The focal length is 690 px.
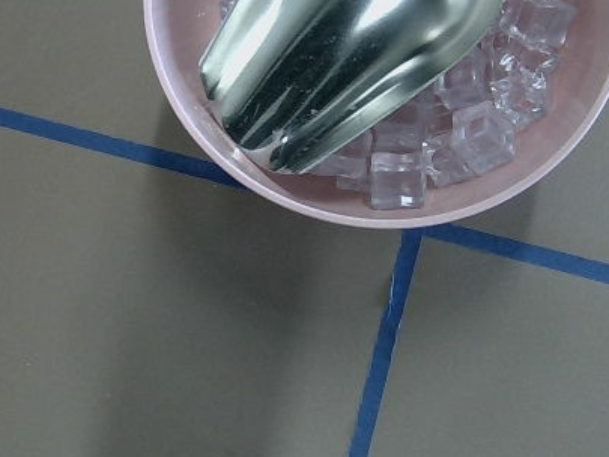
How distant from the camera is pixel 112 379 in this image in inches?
14.43

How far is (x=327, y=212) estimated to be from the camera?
27.9 cm

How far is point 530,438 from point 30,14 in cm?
35.2

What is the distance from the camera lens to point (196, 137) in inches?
11.17

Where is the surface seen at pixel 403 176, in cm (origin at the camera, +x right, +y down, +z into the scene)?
(4.6, -2.4, 32.5)

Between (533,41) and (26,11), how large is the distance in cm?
27.3

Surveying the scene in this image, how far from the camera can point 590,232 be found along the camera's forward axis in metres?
0.368

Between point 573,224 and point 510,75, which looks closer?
point 510,75

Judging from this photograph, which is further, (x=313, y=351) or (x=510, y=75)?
(x=313, y=351)

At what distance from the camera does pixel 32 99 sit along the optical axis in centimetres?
38.0

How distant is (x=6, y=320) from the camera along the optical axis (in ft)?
1.214

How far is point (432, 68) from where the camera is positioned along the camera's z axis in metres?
0.294

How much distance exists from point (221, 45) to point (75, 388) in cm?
19.5

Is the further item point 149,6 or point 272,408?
point 272,408

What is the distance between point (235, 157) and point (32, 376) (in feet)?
0.567

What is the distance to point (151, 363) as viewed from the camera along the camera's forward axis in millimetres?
367

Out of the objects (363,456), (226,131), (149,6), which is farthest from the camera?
(363,456)

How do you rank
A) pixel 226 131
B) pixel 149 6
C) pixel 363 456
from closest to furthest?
pixel 149 6, pixel 226 131, pixel 363 456

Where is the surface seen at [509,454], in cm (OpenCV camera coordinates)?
(10.3, 11.4, 36.0)

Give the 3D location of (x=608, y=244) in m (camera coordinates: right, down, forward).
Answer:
(0.158, 0.008, 0.367)

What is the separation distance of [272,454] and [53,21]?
265mm

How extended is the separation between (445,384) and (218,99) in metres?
0.185

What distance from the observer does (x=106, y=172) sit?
1.232 ft
